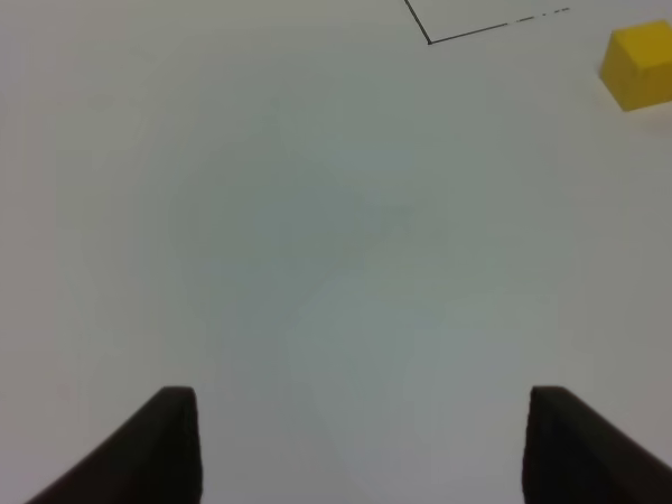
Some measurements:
fingertips to the yellow cube = 0.416 m
